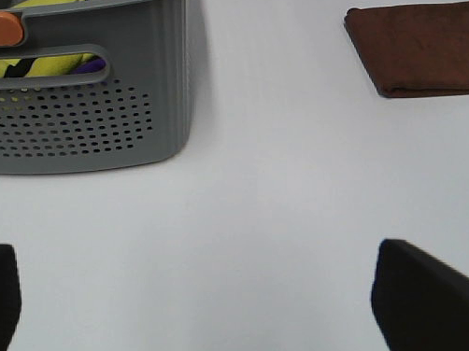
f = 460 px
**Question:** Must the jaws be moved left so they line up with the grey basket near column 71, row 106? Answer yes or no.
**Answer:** Yes.

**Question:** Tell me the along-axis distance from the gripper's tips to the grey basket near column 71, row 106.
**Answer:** 0.254 metres.

